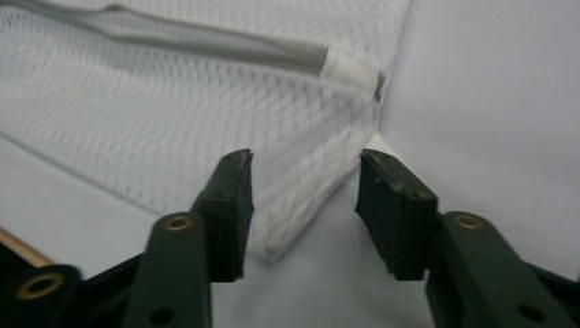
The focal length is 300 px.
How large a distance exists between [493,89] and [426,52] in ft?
0.12

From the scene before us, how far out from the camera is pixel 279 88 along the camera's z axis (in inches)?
5.05

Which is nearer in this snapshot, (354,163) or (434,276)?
(434,276)

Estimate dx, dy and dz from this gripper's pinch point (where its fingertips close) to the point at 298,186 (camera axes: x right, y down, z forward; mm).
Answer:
(-6, 1, -13)

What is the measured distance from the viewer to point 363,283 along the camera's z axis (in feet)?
0.34

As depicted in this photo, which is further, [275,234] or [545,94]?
[545,94]

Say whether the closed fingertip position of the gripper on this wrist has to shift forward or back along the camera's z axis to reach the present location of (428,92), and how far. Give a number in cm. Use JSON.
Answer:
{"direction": "forward", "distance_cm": 2.6}

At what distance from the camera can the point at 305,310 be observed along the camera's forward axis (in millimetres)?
103

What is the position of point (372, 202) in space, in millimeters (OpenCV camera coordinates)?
(24, 11, 85)

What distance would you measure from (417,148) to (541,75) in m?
0.07

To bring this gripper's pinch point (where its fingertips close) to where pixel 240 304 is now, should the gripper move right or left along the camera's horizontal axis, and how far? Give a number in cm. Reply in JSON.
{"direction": "left", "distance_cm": 2.7}

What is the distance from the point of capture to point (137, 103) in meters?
0.15

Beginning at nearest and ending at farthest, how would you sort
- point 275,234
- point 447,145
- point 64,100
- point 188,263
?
point 188,263 → point 275,234 → point 447,145 → point 64,100

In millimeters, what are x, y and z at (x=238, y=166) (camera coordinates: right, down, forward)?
(-15, 1, 86)

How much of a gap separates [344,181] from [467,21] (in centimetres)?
12.2

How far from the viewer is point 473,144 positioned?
0.400 feet

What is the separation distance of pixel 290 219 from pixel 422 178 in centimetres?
6.0

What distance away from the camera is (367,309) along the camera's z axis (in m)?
0.10

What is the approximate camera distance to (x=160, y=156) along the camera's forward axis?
126mm

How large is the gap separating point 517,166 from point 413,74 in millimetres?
61

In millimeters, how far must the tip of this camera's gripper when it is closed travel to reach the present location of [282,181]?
15

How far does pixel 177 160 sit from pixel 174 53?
0.07m

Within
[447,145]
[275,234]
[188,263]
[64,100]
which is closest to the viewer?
[188,263]

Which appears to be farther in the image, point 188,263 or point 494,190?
point 494,190

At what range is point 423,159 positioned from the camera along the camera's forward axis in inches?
4.89

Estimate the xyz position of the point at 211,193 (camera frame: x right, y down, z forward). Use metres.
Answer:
(-0.019, 0.007, 0.072)

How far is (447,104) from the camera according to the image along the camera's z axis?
13.3cm
